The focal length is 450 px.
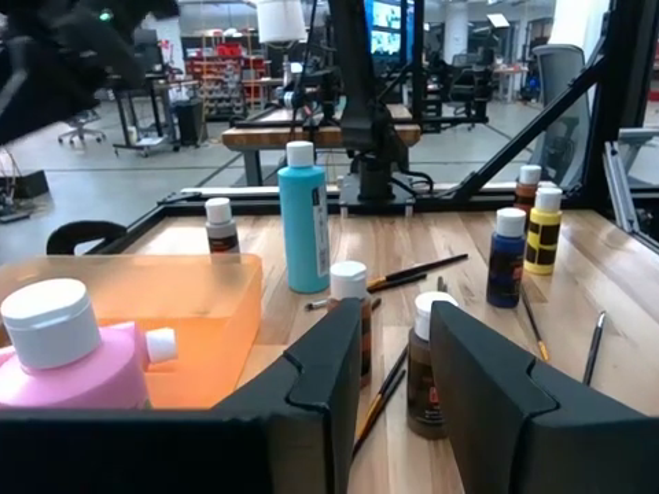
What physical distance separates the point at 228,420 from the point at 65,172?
4.273 metres

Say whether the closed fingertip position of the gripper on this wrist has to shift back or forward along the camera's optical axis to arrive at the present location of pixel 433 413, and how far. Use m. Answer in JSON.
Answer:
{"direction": "forward", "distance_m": 0.160}

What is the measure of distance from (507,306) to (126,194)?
3148 millimetres

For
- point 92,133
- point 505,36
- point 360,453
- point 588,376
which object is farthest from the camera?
point 92,133

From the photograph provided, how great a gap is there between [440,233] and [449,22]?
3627 millimetres

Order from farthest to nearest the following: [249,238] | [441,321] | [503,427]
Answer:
1. [249,238]
2. [441,321]
3. [503,427]

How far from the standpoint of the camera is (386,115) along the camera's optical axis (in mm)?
670

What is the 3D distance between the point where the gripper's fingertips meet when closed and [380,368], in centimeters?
23.6

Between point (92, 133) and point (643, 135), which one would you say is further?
point (92, 133)

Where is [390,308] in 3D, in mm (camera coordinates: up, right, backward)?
(-56, 56, -405)

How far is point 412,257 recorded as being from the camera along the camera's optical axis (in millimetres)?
493

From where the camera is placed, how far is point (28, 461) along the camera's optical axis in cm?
3.7

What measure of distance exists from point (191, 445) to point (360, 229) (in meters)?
0.544

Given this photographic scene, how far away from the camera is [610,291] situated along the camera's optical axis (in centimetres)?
40.9

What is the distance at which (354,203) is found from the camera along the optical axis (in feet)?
2.166

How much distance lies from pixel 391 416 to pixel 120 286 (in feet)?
0.883

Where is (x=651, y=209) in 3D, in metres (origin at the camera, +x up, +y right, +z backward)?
(0.064, 0.546, -0.716)

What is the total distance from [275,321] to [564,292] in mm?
274

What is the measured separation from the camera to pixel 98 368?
188 millimetres

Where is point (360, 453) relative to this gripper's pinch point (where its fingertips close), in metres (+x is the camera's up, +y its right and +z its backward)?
(-0.104, 0.002, -0.155)

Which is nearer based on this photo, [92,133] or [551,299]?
[551,299]

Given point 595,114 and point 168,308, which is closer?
point 168,308

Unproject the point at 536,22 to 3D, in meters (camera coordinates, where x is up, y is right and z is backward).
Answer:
(1.836, 1.690, -3.522)

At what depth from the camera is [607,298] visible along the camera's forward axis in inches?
15.63

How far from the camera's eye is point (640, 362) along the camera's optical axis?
0.318 metres

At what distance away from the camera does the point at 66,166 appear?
12.435 feet

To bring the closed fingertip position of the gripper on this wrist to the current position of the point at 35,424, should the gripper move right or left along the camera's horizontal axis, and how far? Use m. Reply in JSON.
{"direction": "left", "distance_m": 0.040}
